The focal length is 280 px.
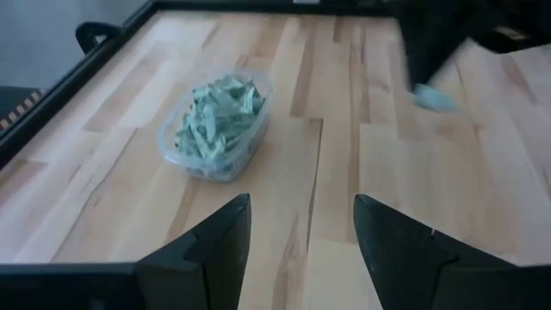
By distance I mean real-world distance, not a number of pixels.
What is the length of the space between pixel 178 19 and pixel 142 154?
343mm

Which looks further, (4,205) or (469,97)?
(469,97)

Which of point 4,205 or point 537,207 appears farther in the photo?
point 4,205

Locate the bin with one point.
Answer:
[216, 125]

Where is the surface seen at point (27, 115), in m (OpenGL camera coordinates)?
(-0.325, 0.054, -0.358)

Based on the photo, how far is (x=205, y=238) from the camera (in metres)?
0.069

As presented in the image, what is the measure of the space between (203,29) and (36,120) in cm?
29.6

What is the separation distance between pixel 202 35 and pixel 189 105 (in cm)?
18.9

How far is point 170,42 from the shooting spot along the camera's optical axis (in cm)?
48.3

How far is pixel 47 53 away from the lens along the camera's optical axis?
2.095 metres

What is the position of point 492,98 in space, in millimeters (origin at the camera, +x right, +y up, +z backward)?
(275, 75, -353)

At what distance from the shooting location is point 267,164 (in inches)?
12.06

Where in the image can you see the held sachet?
(435, 96)

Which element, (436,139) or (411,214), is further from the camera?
(436,139)

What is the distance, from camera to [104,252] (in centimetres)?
25.2

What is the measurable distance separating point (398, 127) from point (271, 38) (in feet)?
0.886

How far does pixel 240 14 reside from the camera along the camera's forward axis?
0.539 m

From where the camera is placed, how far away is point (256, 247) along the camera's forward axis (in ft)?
0.816

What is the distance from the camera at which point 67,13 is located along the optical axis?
8.280ft
